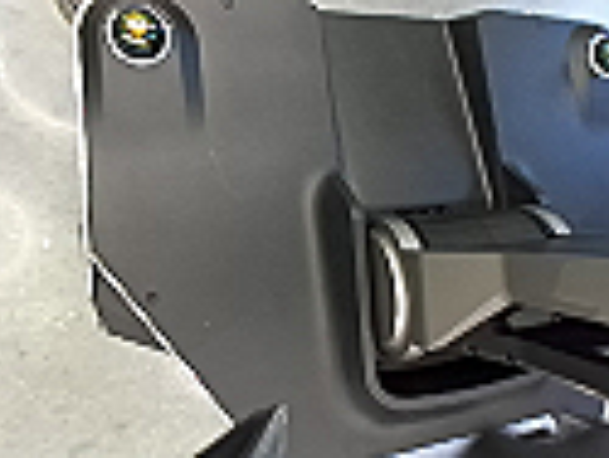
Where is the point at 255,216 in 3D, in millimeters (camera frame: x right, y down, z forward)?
(-44, -11, 409)

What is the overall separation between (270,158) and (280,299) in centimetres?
13.2

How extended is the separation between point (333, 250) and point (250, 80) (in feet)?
0.595

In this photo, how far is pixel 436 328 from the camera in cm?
31.6

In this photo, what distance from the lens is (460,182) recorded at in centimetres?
49.7

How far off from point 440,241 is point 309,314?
13.4 centimetres

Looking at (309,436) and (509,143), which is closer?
(309,436)

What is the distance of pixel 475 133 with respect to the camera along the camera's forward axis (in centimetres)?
50.8

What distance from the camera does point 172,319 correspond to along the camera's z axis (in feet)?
1.266

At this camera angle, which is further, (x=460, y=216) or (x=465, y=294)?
(x=460, y=216)

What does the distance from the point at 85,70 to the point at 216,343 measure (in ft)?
0.850

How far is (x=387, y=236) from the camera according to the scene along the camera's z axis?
0.360m

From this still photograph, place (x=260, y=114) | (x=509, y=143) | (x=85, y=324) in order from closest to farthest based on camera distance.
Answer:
(x=260, y=114) → (x=509, y=143) → (x=85, y=324)

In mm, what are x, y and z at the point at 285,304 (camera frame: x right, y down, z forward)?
(-17, 68, 398)

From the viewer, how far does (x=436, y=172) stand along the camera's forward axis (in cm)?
49.2

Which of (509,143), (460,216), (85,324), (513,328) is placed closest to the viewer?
(513,328)

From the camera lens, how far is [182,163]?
40.7 centimetres

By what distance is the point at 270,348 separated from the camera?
0.392 metres

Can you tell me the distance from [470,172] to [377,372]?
0.833ft

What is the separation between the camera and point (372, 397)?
1.257ft

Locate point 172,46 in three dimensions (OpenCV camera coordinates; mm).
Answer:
(-118, -165, 412)

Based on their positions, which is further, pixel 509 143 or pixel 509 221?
pixel 509 143

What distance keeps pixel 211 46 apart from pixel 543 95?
1.255 feet
